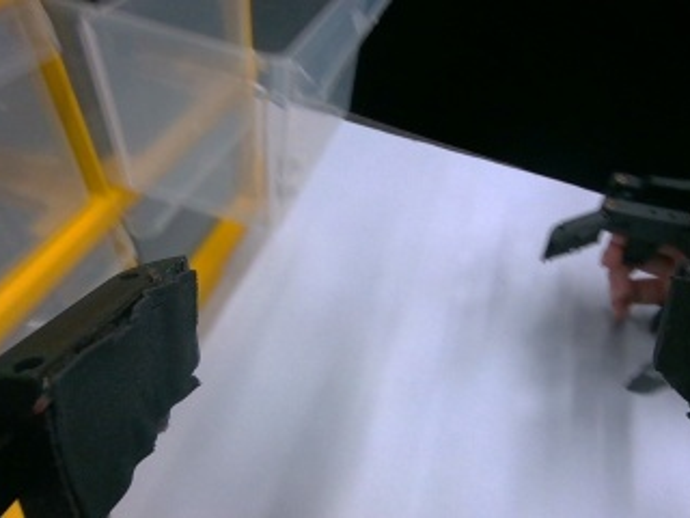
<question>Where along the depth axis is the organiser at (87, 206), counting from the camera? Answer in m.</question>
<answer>0.205 m</answer>
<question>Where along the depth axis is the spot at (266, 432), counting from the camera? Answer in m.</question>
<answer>0.269 m</answer>
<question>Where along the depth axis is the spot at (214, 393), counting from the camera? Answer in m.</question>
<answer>0.281 m</answer>
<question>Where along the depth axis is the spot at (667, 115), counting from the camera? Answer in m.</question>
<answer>1.063 m</answer>
